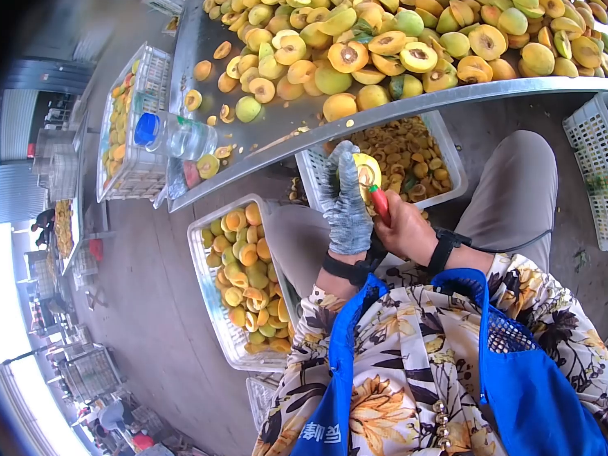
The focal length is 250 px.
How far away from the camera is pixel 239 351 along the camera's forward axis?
0.823 metres

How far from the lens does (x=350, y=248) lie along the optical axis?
0.312 m

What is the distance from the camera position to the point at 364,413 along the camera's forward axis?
15.9 cm

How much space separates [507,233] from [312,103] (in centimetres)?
42.0

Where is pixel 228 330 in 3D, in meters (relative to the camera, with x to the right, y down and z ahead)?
(-0.283, 0.358, 0.825)

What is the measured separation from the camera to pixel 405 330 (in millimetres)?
247

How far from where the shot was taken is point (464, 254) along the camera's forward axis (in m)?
0.261

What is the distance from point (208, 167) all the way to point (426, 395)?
0.570 m

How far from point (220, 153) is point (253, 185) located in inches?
16.73

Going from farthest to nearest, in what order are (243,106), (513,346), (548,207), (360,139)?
(360,139)
(243,106)
(548,207)
(513,346)

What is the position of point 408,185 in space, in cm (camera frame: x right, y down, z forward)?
(25.1, -10.6, 56.5)

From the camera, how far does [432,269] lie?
28.5 cm

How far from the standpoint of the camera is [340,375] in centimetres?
18.3

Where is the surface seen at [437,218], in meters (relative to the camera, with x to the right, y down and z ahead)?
(0.413, -0.033, 0.702)

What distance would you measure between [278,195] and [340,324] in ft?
2.417

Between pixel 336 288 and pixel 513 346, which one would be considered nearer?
pixel 513 346

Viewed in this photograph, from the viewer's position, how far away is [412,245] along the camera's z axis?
0.294 metres

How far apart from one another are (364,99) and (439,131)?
0.702ft

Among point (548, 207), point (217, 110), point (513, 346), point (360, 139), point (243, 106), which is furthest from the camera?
point (360, 139)

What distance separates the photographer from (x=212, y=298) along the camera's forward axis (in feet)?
2.675

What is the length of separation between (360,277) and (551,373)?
26.4 centimetres

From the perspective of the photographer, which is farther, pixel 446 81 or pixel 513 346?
pixel 446 81

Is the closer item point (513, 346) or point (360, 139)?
point (513, 346)
